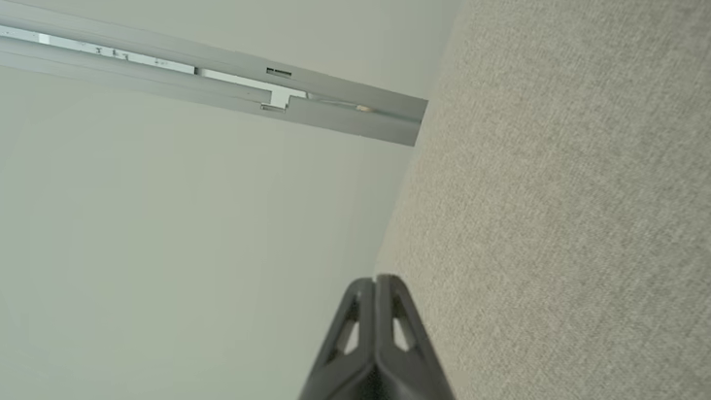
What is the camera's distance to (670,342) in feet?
0.456

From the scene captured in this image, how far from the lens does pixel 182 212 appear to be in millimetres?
750

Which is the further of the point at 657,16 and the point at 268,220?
the point at 268,220

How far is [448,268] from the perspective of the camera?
0.286 meters

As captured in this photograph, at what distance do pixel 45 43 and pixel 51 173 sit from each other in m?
0.181

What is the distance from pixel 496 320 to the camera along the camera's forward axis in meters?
0.224

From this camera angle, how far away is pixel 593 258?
0.175 m

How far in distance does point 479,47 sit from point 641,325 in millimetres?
217

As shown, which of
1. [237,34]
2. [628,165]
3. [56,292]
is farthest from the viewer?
[56,292]

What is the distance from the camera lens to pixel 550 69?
0.746 ft

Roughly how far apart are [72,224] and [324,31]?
0.478 meters

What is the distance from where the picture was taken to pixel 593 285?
0.172 m

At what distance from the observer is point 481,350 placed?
0.233 meters

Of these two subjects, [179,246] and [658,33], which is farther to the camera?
[179,246]

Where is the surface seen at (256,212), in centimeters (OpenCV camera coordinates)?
(-15.7, 2.2, 76.9)

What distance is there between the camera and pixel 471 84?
31.3cm

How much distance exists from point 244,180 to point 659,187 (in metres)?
0.649

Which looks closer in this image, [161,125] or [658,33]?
[658,33]

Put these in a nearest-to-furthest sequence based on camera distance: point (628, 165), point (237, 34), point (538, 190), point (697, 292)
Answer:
point (697, 292) < point (628, 165) < point (538, 190) < point (237, 34)

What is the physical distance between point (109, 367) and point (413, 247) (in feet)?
2.451

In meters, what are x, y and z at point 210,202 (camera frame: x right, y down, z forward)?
(-0.225, 0.006, 0.751)

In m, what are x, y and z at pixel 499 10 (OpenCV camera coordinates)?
(0.087, -0.114, 0.300)

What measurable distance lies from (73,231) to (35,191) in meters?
0.077
